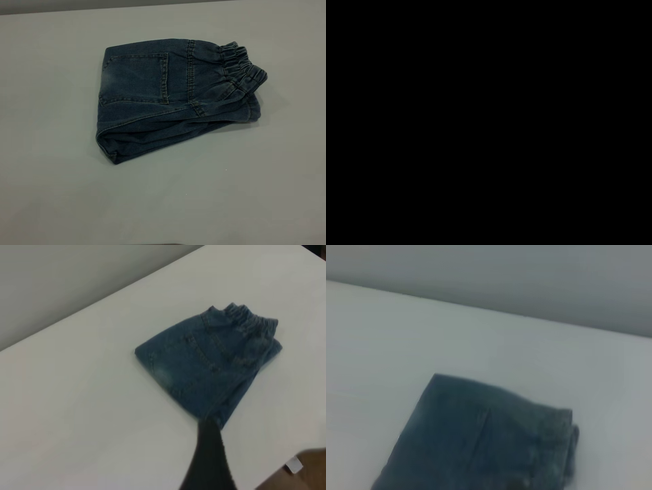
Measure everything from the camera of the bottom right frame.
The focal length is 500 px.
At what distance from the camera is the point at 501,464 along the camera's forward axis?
2.222ft

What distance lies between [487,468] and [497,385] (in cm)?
19.0

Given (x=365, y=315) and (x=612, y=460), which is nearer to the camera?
(x=612, y=460)

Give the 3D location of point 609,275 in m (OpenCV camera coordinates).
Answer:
(0.212, -0.162, 0.902)

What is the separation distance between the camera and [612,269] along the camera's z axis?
89.0cm

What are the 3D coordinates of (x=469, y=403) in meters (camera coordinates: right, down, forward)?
(-0.030, 0.055, 0.752)

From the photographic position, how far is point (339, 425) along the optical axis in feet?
2.584

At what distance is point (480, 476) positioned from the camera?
2.189 ft

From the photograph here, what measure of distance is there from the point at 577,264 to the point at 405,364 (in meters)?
0.354

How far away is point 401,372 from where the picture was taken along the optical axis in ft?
2.841

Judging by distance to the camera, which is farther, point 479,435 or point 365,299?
point 365,299

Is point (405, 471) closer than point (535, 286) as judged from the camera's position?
Yes

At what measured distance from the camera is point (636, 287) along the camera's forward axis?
903 millimetres

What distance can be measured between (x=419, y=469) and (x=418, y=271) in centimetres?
49.4

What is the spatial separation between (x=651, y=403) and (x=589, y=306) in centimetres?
26.4

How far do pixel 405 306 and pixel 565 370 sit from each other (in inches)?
14.15

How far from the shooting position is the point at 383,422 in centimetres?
78.6

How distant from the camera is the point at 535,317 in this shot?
1024mm

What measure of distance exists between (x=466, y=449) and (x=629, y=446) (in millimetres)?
233

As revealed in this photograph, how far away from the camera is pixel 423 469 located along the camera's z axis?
680 millimetres

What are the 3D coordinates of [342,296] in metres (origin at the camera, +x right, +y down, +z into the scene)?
(-0.304, -0.148, 1.035)
